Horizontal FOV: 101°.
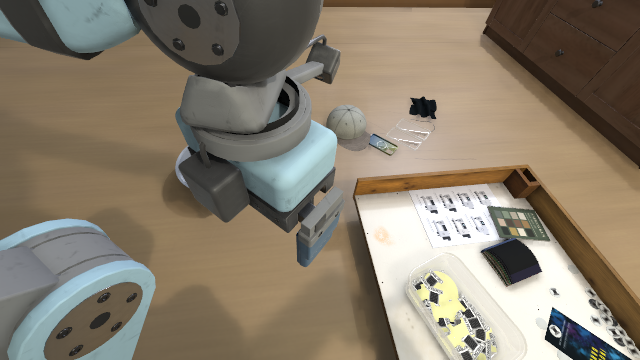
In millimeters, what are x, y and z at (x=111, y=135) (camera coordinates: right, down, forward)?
(-896, -191, 1135)

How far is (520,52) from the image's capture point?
1724mm

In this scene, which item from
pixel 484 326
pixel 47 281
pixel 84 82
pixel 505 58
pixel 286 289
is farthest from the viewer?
pixel 505 58

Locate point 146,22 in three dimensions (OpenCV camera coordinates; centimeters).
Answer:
(-5.8, -5.3, 8.8)

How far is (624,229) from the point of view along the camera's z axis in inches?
38.60

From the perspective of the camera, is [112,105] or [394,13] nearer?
[112,105]

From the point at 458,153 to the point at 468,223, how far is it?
0.45m

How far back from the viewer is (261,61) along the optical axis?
0.326 feet

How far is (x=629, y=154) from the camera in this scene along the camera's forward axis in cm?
122.3

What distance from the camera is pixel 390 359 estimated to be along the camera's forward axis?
69.0cm

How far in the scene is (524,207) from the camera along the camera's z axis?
89.4 cm

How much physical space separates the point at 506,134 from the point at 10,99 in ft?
7.78

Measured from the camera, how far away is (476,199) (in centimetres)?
90.1

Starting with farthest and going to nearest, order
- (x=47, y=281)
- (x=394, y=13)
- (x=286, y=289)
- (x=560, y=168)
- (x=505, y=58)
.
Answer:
(x=394, y=13), (x=505, y=58), (x=560, y=168), (x=286, y=289), (x=47, y=281)

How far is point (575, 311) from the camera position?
0.69 metres

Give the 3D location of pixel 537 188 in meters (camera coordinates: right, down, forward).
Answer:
(0.718, 0.028, 0.872)

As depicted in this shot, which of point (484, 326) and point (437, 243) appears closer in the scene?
point (484, 326)

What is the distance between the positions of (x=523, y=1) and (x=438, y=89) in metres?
0.86

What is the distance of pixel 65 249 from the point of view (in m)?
0.29

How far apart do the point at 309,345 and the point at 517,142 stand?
1.27m

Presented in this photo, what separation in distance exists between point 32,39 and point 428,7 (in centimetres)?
281.8

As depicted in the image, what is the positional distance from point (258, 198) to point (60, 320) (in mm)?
259

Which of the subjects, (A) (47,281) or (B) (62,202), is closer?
(A) (47,281)
